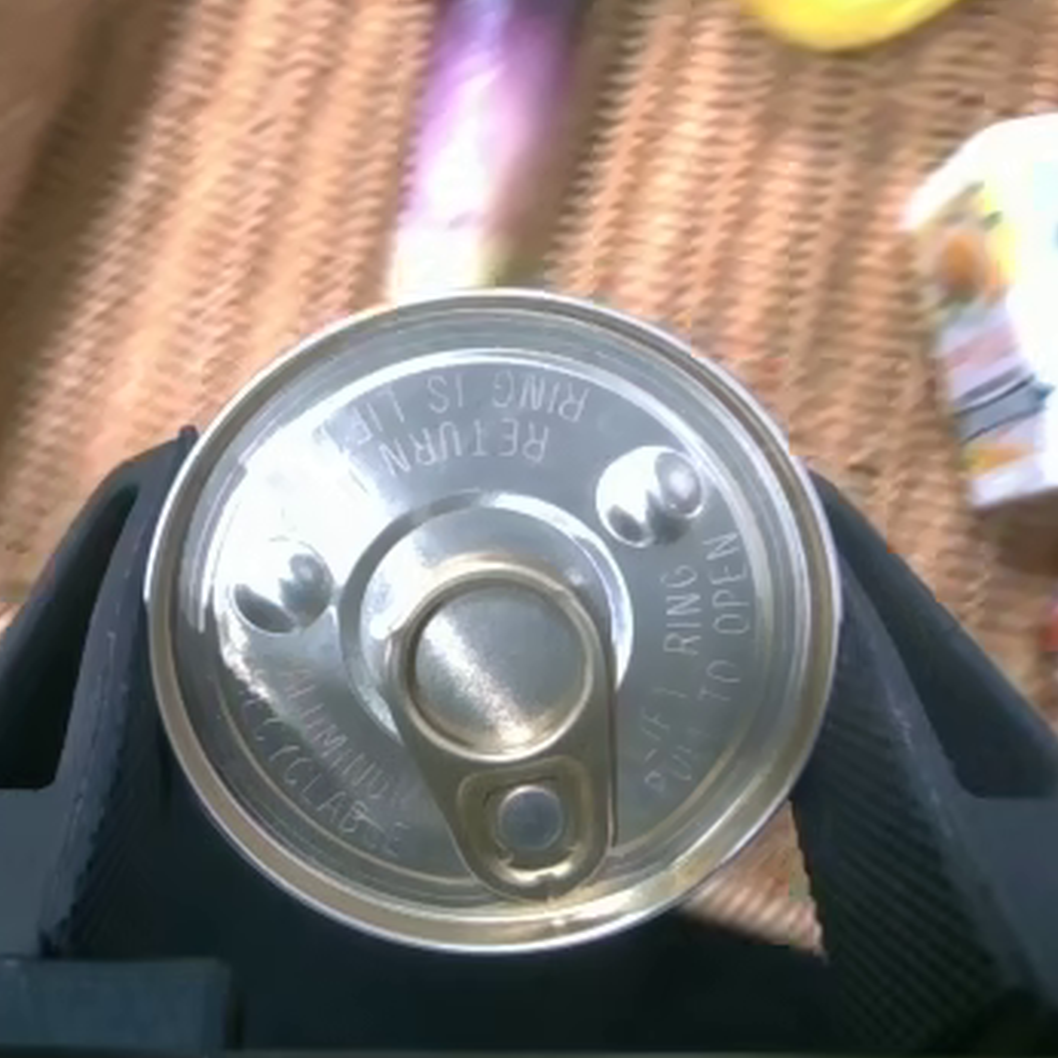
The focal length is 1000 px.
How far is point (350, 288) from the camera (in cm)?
25.4
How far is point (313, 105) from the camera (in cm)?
26.0
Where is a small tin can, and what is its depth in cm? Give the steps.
Pixel: (496, 573)
Opposite edges: (151, 620), (836, 620)
Apparent span = 836 - 151 = 685 px
True span ~ 6.9 cm
Distance = focal length * true span / apparent span = 1000 * 6.9 / 685 = 10.1 cm
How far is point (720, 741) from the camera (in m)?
0.10
